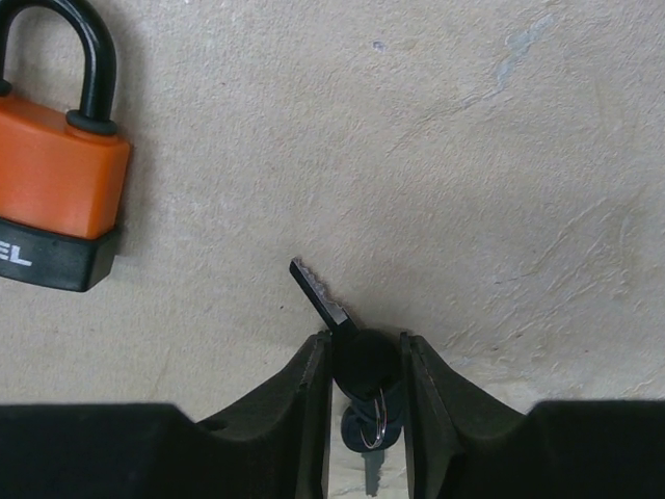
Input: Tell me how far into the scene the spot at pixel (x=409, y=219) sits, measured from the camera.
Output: approximately 0.134 m
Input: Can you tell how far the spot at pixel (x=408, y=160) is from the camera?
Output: approximately 0.127 m
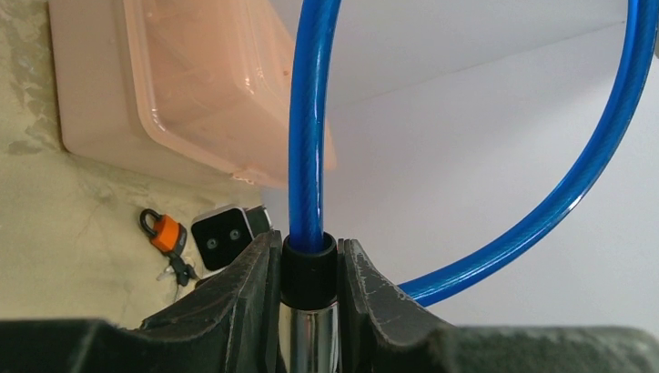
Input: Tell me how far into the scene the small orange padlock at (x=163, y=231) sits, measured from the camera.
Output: approximately 0.490 m
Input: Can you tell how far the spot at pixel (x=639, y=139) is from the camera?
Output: approximately 0.794 m
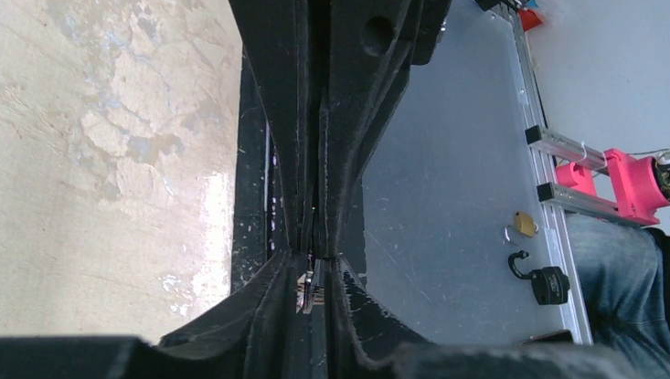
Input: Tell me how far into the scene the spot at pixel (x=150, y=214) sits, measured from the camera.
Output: approximately 0.326 m
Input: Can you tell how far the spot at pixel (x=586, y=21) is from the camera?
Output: approximately 2.487 m
